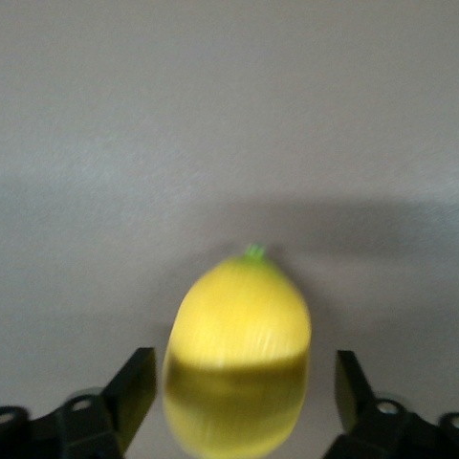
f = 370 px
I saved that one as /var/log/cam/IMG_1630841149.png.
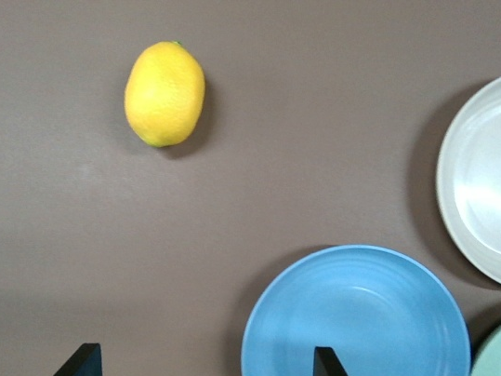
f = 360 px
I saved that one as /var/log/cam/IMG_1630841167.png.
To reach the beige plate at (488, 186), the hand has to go right.
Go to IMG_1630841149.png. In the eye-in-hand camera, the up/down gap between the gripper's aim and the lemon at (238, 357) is 1.5 centimetres up.
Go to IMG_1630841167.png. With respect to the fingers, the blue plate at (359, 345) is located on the right.
